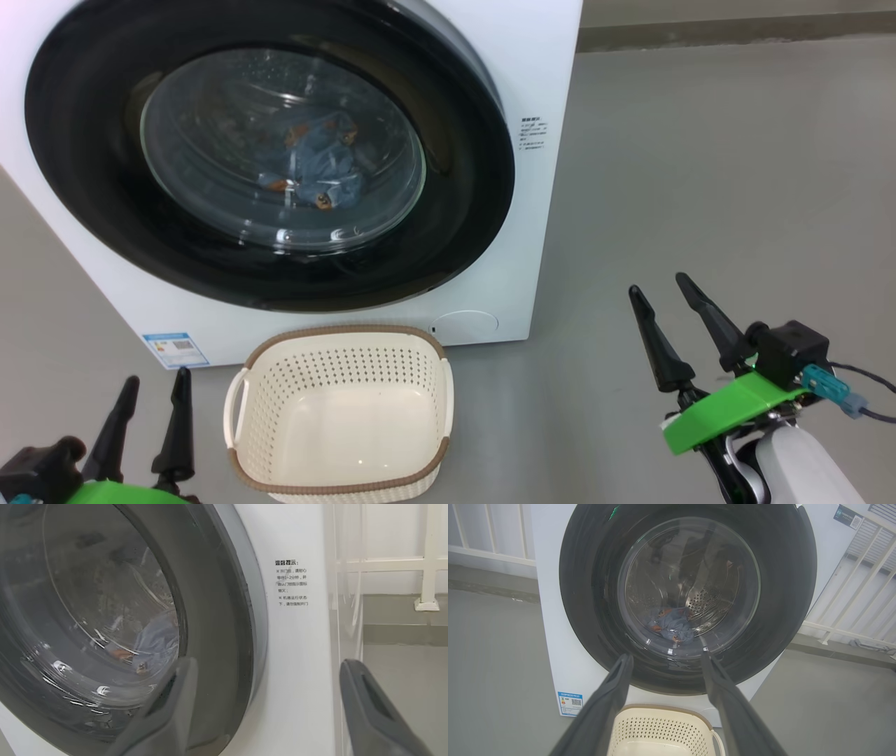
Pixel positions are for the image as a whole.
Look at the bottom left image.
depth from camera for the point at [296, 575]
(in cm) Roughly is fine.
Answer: Roughly 32 centimeters from the viewpoint.
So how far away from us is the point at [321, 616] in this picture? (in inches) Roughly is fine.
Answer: Estimated at 13 inches.
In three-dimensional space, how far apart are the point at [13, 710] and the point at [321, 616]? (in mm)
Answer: Just about 448 millimeters.
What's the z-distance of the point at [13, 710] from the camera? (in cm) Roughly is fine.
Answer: That's 53 centimeters.
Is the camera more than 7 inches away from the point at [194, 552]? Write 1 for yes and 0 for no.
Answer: 1
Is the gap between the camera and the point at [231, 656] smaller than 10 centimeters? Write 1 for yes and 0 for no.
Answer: 0
